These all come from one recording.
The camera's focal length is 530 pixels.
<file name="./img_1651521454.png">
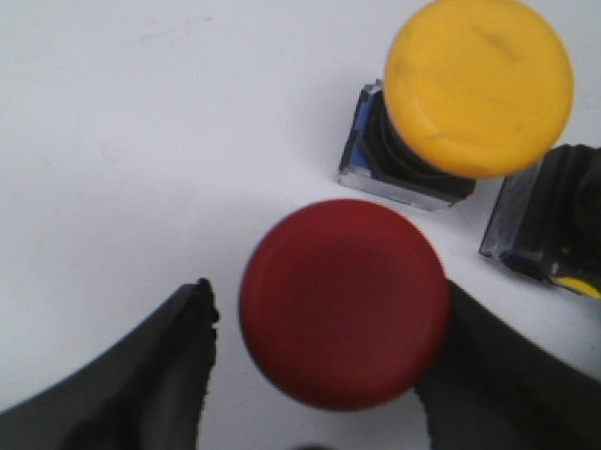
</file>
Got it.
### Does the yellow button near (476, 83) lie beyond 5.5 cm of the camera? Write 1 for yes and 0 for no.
1

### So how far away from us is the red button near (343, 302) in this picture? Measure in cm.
9.8 cm, roughly.

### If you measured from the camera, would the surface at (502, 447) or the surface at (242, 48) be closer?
The surface at (502, 447) is closer.

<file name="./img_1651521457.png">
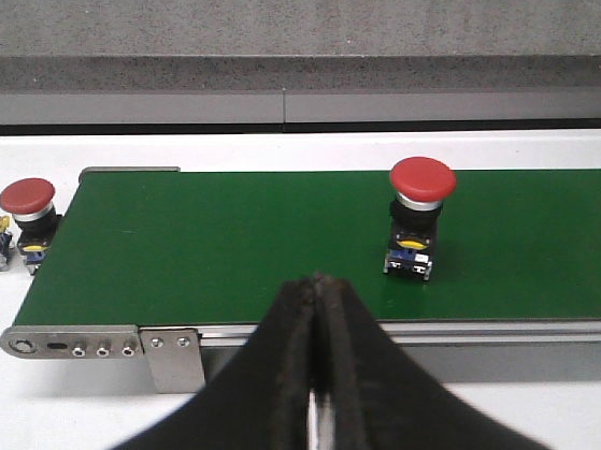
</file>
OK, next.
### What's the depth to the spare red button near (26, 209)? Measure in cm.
Roughly 38.8 cm from the viewpoint.

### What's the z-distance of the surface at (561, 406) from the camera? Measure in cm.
Somewhere near 35.9 cm.

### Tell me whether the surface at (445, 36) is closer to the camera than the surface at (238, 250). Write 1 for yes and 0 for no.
0

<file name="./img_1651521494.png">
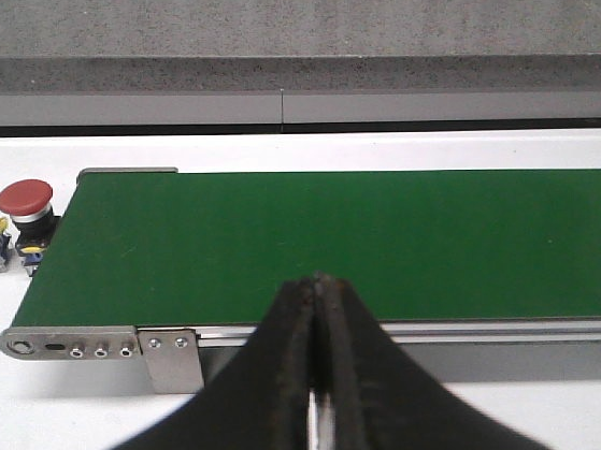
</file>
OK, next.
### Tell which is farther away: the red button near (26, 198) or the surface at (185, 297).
It would be the red button near (26, 198).

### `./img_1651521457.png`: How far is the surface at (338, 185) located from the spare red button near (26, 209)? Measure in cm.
Close to 23.2 cm.

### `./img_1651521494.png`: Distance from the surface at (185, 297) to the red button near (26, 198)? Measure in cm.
The distance is about 15.9 cm.

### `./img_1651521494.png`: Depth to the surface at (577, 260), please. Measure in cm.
The depth is 36.3 cm.

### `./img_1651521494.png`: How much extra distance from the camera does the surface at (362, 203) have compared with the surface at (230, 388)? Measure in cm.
The surface at (362, 203) is farther by 33.0 cm.

